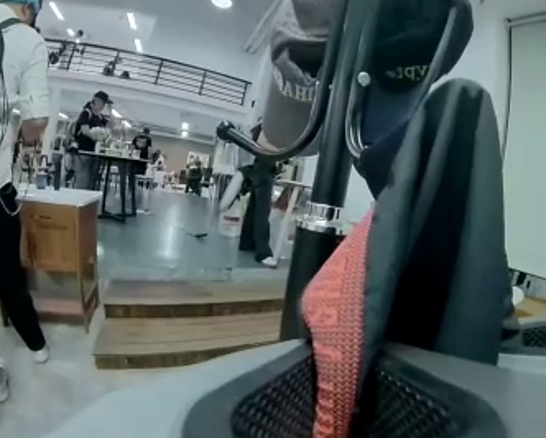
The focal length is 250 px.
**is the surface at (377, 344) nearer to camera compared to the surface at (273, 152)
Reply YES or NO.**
YES

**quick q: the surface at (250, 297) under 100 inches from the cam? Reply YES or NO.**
YES

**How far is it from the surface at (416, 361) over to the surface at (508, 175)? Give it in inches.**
Looks like 72.4 inches.

